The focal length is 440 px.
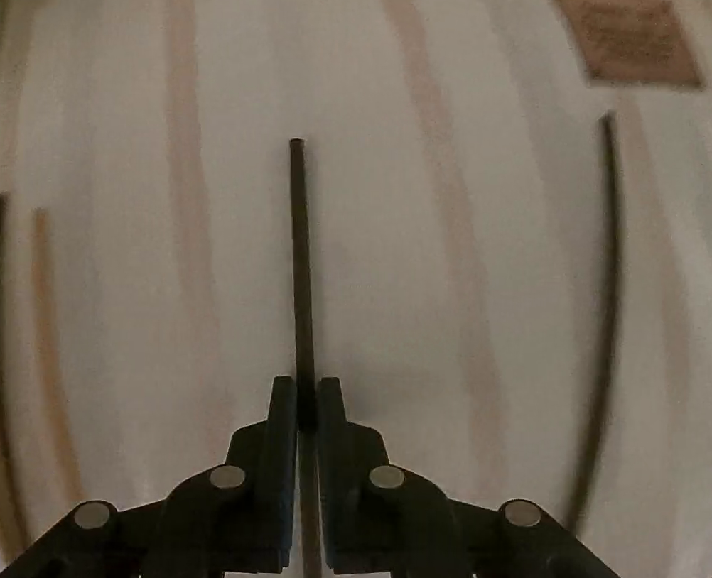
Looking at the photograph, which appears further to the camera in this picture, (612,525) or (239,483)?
(612,525)

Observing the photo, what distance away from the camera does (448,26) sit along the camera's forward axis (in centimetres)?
12.8

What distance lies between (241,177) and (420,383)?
81 millimetres

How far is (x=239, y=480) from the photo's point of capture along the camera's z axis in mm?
72

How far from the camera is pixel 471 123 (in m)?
0.126

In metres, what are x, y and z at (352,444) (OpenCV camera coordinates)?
(0.000, 0.033, 0.089)

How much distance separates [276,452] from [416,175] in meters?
0.086

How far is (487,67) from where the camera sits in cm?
12.8

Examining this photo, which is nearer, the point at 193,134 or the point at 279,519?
the point at 279,519

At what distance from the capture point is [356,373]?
0.121 m

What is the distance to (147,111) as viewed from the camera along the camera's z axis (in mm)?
126

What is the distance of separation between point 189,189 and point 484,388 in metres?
0.107

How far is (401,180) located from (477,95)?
0.040 metres

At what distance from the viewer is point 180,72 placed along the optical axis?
0.127 meters

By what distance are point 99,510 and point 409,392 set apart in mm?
86

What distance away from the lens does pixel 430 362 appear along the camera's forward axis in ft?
0.399

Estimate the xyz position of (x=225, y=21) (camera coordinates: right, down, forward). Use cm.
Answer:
(-4.4, -9.5, 12.8)

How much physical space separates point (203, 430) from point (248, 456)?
42mm

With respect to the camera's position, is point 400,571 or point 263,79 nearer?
point 400,571

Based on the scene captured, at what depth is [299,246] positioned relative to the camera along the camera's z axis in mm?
123

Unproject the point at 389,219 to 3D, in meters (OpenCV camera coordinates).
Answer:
(0.010, -0.020, 0.124)
